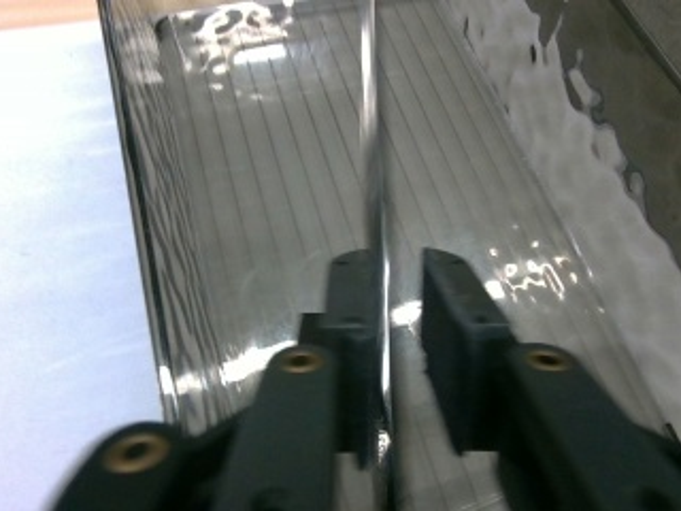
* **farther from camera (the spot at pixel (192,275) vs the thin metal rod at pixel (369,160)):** thin metal rod at pixel (369,160)
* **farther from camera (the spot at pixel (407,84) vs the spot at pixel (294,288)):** spot at pixel (407,84)
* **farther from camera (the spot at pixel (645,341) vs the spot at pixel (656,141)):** spot at pixel (645,341)
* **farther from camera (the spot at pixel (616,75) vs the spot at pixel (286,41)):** spot at pixel (286,41)
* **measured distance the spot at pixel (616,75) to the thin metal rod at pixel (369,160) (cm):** 9.7
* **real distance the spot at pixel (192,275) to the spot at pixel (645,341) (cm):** 16.3
